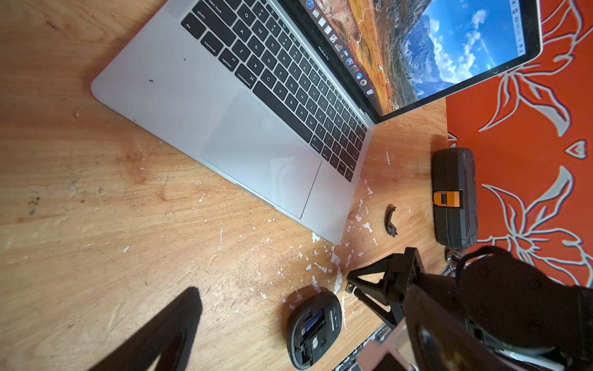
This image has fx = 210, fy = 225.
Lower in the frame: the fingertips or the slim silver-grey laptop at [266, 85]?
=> The fingertips are lower in the frame.
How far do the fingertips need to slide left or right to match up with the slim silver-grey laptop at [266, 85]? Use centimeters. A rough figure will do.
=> 4 centimeters to the left.
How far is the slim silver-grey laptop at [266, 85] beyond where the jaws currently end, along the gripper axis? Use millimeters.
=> Roughly 199 millimeters ahead of the tips.
